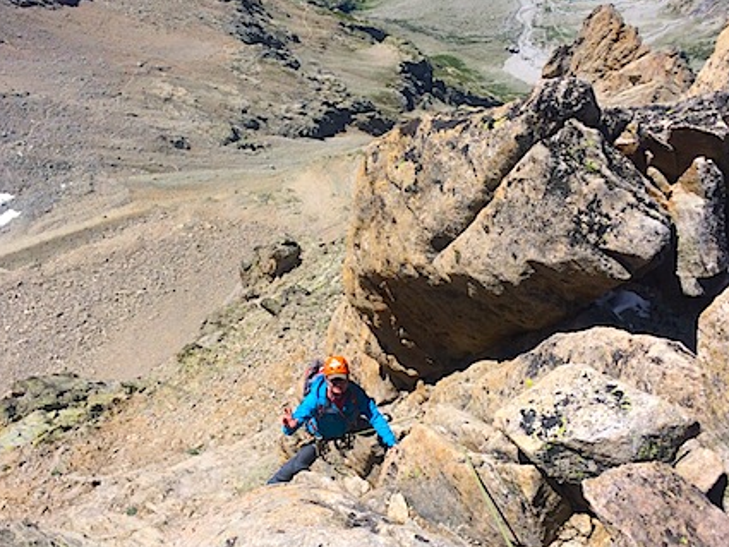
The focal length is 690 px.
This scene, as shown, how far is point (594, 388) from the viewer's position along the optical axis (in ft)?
31.8

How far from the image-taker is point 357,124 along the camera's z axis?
233ft

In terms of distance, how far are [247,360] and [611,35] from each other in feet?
76.5

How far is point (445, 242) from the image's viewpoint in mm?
13368

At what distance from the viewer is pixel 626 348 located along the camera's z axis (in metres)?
10.8

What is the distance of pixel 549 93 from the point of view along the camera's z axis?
1166 centimetres

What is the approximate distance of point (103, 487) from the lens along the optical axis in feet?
59.2

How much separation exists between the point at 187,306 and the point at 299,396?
16.2 m

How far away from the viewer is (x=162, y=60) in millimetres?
71291

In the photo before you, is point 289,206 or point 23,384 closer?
point 23,384

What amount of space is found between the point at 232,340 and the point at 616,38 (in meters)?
22.8

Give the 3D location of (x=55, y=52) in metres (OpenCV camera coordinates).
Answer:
(-30.00, -21.41, 67.44)

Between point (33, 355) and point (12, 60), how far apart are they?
1674 inches

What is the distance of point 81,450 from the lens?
20.6 metres

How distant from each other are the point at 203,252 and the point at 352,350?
22.3 metres

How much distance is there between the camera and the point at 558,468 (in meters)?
9.09

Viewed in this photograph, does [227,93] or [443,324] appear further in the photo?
[227,93]

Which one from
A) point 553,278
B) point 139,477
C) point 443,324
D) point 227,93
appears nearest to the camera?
point 553,278

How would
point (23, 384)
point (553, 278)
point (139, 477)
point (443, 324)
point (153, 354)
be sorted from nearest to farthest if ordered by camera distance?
point (553, 278) → point (443, 324) → point (139, 477) → point (23, 384) → point (153, 354)

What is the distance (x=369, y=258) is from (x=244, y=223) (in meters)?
26.5

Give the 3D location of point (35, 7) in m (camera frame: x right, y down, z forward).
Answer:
(-34.67, -27.88, 73.30)

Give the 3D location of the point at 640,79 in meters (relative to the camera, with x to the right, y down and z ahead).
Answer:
(10.91, -7.63, 27.93)

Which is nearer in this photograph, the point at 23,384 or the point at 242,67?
the point at 23,384
